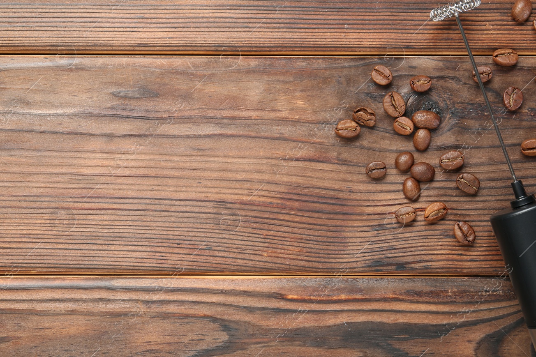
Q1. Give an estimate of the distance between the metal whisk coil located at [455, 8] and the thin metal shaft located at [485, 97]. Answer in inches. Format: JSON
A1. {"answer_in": 1.7}

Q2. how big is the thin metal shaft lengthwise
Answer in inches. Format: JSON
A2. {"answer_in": 3.1}

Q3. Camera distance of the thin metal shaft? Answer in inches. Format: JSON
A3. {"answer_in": 9.5}

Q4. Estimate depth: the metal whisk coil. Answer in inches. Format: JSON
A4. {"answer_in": 9.6}

